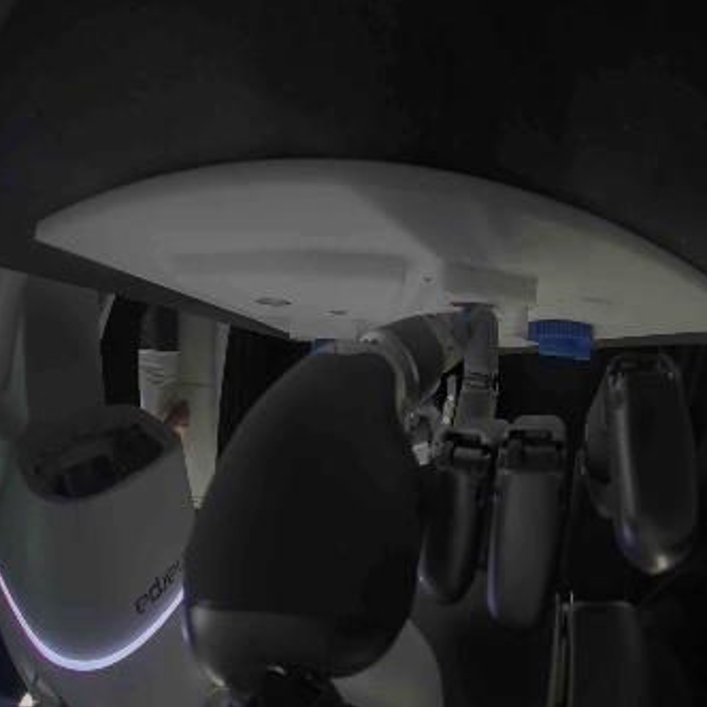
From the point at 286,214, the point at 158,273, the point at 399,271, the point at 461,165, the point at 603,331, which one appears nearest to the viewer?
the point at 461,165

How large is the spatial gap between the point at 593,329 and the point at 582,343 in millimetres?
19

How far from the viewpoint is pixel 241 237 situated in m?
0.110

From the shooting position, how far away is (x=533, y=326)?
0.208m

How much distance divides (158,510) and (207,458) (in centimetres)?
171.3

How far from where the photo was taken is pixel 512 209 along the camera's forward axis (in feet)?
0.239

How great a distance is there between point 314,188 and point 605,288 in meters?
0.136

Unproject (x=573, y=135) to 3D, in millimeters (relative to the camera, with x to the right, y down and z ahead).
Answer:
(48, -43, 47)

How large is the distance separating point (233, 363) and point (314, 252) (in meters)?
1.627

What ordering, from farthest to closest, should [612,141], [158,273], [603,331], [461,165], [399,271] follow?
[603,331]
[158,273]
[399,271]
[461,165]
[612,141]

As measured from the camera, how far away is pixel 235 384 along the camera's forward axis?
159.1 centimetres

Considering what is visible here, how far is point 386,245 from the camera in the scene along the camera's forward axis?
0.370ft

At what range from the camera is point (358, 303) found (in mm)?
173

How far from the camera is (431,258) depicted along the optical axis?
0.119 m

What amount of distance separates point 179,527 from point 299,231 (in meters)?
0.347

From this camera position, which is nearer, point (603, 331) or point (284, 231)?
point (284, 231)

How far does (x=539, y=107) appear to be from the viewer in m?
0.045

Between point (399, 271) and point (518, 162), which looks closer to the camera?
point (518, 162)

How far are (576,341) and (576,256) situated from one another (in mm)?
138

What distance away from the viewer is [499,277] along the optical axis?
121 mm

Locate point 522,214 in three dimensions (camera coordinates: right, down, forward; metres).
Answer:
(0.048, -0.035, 0.073)

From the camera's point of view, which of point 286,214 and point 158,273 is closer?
point 286,214

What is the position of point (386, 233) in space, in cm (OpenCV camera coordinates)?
(1.1, -3.5, 10.1)
